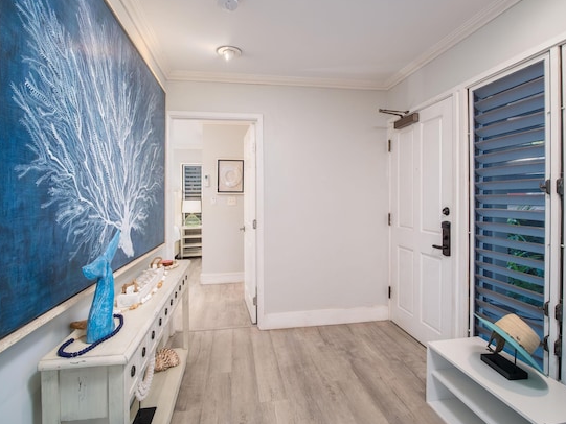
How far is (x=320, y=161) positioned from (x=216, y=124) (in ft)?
7.63

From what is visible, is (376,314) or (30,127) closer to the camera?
(30,127)

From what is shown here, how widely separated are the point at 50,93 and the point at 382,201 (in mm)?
2818

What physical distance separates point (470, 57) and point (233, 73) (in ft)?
6.40

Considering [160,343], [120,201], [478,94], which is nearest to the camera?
[120,201]

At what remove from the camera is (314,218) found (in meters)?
3.03

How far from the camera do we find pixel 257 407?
183cm

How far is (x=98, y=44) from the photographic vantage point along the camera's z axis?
1.33m

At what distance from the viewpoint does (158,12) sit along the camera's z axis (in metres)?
1.92

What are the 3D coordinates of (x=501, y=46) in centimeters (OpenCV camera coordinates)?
(135, -103, 181)

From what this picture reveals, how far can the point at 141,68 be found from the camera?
6.46 ft

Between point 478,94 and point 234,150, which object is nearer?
point 478,94

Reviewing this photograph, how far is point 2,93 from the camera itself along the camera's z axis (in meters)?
0.77

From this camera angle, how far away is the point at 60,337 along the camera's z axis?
111 cm

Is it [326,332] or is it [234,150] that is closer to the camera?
[326,332]

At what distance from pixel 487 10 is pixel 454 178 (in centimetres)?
107

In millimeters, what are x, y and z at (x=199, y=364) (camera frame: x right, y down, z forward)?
(-640, 1175, 2301)

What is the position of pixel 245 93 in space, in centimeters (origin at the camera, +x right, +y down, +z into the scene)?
(-36, -116, 290)

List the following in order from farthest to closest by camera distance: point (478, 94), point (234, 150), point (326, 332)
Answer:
point (234, 150) > point (326, 332) > point (478, 94)

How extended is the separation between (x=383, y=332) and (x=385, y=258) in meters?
0.74

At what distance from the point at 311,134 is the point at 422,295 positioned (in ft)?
6.00

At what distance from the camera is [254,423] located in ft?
5.58

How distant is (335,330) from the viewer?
2.91 m
